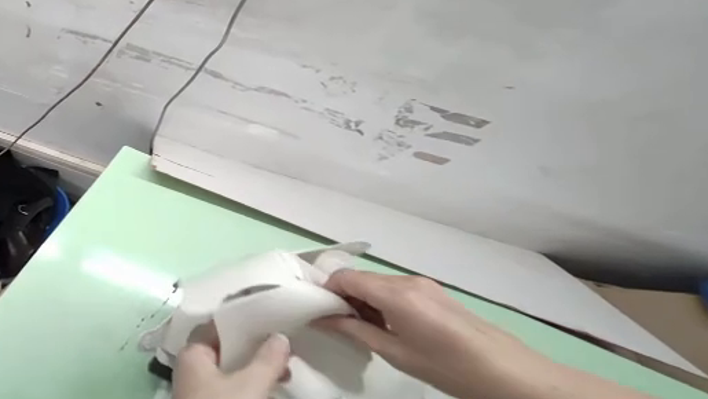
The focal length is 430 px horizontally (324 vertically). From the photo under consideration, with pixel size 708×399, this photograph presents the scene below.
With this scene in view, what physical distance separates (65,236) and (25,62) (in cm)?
50.8

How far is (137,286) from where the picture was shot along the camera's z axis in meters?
0.625

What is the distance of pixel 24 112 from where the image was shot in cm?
88.2

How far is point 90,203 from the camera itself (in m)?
0.638

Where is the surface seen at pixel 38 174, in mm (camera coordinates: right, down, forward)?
(-816, -10, 1146)

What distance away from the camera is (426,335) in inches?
15.09

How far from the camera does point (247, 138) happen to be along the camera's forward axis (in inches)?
38.68

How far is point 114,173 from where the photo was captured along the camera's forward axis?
68.3 centimetres

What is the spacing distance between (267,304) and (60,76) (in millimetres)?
714

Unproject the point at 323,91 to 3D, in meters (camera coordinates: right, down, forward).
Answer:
(-0.016, -0.233, 0.851)

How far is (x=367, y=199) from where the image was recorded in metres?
1.189

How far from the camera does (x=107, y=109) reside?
0.876 m

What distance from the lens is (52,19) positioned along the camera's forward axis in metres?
0.616

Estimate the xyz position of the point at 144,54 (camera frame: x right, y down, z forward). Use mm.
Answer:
(-303, -317, 725)
